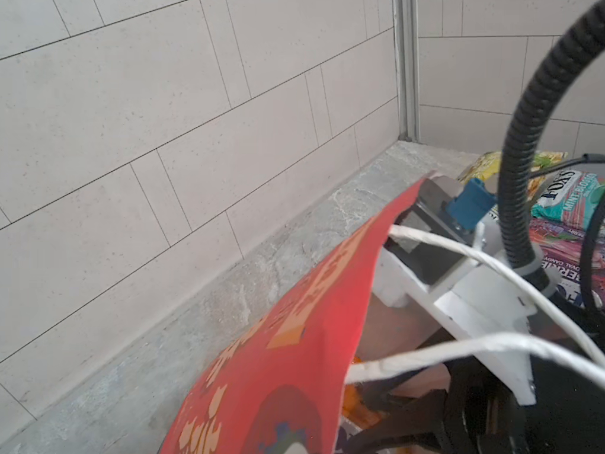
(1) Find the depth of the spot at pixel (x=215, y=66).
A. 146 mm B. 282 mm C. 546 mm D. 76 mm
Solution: C
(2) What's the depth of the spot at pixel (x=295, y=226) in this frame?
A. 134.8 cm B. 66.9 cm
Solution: B
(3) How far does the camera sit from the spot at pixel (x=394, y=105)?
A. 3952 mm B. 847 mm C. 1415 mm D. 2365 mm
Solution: B
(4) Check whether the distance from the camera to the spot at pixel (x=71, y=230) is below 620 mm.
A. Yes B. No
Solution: A
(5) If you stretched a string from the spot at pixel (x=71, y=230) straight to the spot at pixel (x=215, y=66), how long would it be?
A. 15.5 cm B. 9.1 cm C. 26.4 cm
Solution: C
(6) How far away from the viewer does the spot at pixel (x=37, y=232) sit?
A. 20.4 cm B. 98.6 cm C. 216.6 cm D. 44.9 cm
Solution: D
